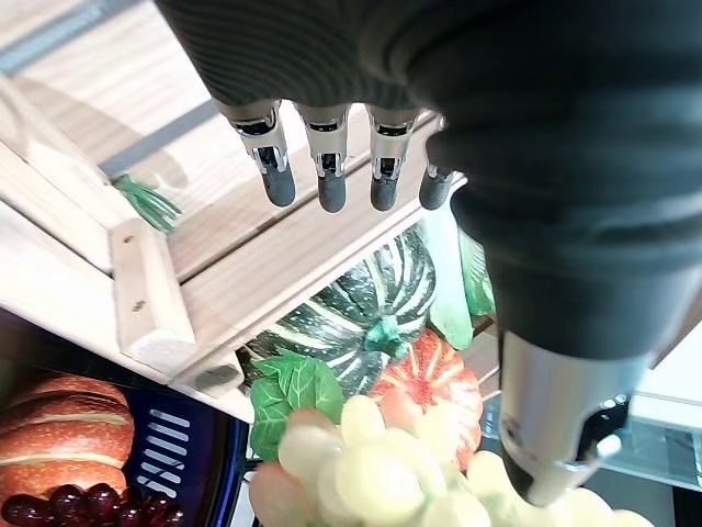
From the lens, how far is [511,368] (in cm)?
6.5

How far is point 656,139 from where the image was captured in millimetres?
39

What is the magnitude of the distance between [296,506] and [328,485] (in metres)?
0.01

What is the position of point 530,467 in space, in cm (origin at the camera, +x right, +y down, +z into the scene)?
(3.7, 3.9, 7.4)

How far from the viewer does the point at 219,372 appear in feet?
0.72

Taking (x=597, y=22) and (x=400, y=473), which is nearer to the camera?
(x=597, y=22)

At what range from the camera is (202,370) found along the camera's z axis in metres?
0.21

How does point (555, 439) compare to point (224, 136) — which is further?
point (224, 136)

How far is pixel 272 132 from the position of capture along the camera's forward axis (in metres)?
0.12

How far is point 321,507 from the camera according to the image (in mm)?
99

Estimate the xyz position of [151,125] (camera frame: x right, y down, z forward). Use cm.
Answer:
(-13.6, -10.4, 22.7)

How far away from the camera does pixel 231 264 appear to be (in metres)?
0.23

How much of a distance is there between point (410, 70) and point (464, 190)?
21mm

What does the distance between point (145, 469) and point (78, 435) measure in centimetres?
10.8

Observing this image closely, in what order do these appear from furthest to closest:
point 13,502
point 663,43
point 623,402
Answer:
1. point 13,502
2. point 623,402
3. point 663,43

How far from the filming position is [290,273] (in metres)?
0.21

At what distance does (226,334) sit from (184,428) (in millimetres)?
232

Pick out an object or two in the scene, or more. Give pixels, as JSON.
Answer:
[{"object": "striped green squash", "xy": [362, 296]}, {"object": "orange pumpkin", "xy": [434, 380]}]
